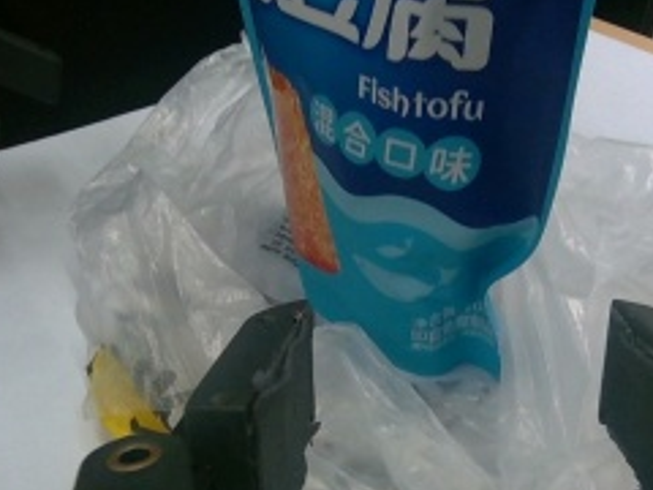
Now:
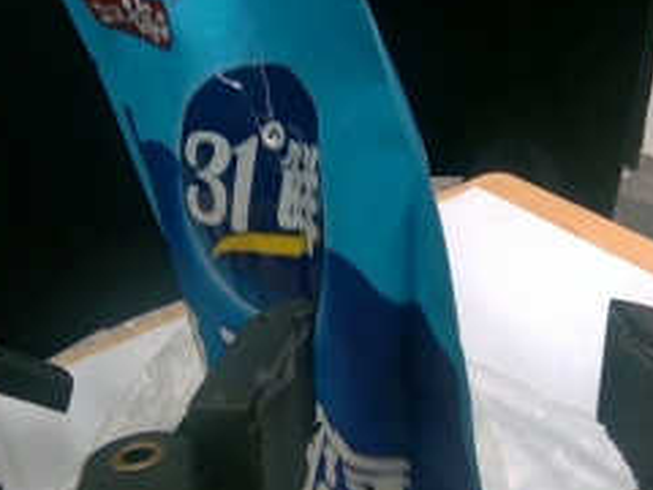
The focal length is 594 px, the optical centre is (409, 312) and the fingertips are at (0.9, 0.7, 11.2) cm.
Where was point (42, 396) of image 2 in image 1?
[30, 84]
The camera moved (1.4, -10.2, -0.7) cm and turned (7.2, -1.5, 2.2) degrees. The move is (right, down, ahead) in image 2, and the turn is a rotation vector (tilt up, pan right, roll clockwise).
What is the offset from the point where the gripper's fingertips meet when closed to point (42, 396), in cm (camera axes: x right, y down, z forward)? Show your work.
Same point in image 1: (30, 84)
Lens distortion: small
Without the rotation = (30, 84) rotated by (-7.2, 1.5, -2.2) degrees = (58, 182)
Shift in y = 182 - 396 = -214 px
Pixels from centre = 182 - 312 = -130 px
Depth = (focal length * move down - pixels from centre * move ahead) / shift = (594 * (-10.2) - (-130) * (-0.7)) / (-214) = (-6058.8 - 91) / (-214) = -6149.8 / (-214) = 28.7 cm
Right of the camera: about -17.9 cm
Down from the camera: about 4.1 cm
Offset = (right, down, depth) - fingertips = (-17.9, 4.1, 28.7) - (0.9, 0.7, 11.2) = (-18.8, 3.4, 17.5) cm
Between the fingers? no
